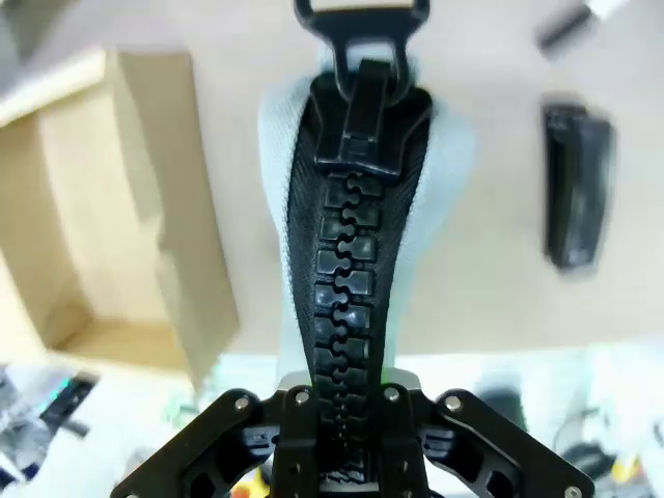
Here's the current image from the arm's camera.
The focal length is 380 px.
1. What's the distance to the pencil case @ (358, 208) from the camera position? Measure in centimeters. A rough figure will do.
Around 9cm.
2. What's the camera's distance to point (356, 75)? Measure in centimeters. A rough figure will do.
That's 9cm.
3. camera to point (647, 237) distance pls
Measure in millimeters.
That's 225mm.
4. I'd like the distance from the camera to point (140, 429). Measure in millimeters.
Estimated at 476mm.
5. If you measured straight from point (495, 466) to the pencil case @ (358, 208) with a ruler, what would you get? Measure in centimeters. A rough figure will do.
~7cm
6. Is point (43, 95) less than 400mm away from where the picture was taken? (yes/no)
yes
